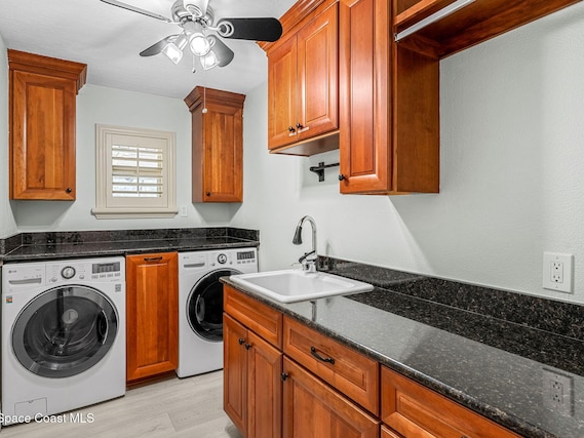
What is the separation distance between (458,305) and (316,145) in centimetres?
111

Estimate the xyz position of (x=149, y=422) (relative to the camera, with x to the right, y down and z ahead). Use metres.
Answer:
(-0.92, 1.31, 2.18)

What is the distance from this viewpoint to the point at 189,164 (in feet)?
11.6

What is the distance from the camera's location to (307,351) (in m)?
1.34

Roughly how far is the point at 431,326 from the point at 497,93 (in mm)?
923

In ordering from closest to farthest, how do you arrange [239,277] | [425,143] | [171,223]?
[425,143] < [239,277] < [171,223]

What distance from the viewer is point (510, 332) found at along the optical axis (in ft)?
3.85

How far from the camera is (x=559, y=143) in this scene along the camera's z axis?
1175mm

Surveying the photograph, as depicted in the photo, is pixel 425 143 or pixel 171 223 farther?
pixel 171 223

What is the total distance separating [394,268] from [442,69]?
953 millimetres

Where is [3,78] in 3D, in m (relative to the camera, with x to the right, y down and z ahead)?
(-1.95, -0.95, 2.27)

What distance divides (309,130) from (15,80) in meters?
2.24

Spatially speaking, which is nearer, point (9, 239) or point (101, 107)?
point (9, 239)

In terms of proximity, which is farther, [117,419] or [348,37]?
[117,419]

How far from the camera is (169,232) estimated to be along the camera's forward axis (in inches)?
134

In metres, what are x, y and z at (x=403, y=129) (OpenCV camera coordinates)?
(0.46, -0.36, 1.42)

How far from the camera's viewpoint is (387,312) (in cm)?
139

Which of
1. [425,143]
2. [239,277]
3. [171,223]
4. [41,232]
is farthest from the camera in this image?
[171,223]

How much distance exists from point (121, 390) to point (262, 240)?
1565 mm

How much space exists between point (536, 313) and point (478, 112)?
79 centimetres

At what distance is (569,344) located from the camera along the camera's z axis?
42.5 inches

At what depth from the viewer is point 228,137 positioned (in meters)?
3.36

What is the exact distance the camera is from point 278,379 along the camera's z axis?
1.50 meters
